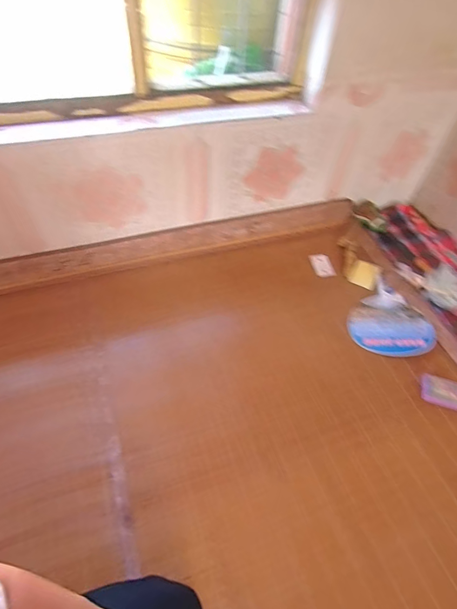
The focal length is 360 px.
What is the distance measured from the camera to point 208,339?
0.99 meters

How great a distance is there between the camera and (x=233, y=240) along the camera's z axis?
125.2 centimetres

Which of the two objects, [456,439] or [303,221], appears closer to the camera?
[456,439]

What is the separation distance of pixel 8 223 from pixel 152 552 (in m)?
0.89

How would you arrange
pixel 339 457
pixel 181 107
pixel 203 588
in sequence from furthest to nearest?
1. pixel 181 107
2. pixel 339 457
3. pixel 203 588

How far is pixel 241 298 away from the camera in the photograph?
1103mm

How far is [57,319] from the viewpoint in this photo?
103.1cm

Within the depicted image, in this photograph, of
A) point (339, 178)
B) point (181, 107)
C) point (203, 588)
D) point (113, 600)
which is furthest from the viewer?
point (339, 178)

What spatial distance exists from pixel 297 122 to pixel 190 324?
664 mm

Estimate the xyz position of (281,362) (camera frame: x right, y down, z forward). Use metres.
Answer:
(0.145, 0.158, 0.968)

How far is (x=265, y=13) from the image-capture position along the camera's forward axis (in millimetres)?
1025

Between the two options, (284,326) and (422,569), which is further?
(284,326)

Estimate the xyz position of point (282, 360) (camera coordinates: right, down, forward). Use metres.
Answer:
(0.148, 0.154, 0.971)

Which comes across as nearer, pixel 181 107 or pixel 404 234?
pixel 181 107

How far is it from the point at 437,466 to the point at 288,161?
0.93 m

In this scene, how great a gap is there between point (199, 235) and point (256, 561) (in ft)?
3.00

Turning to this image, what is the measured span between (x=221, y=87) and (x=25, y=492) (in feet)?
3.63

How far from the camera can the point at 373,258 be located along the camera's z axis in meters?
1.23

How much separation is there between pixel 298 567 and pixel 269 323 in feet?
1.90

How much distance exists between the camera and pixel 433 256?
1230mm

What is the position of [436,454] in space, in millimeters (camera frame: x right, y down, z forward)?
(491, 354, 842)

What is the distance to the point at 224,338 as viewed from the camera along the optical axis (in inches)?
39.37

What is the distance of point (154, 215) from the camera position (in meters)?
1.09
